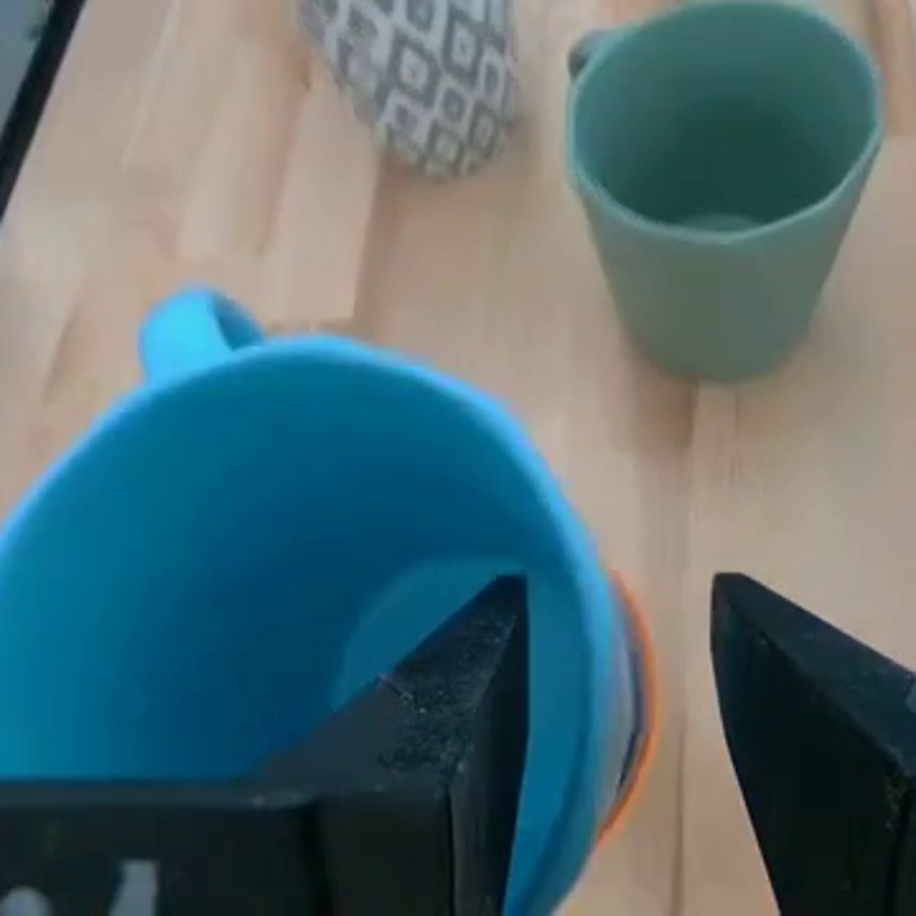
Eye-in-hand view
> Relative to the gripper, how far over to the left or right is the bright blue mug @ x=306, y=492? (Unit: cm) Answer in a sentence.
Laterally, the bright blue mug @ x=306, y=492 lies away from the gripper tips by 5.1 centimetres left.
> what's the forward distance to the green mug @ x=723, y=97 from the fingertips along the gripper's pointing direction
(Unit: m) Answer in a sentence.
Counting only the direction the gripper points, the green mug @ x=723, y=97 is ahead of the jaw tips by 0.200 metres.
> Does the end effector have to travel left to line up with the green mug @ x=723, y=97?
No
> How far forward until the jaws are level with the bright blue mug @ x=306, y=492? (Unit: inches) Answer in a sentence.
Only counting the approach direction, the bright blue mug @ x=306, y=492 is forward of the fingertip plane by 1.3 inches.
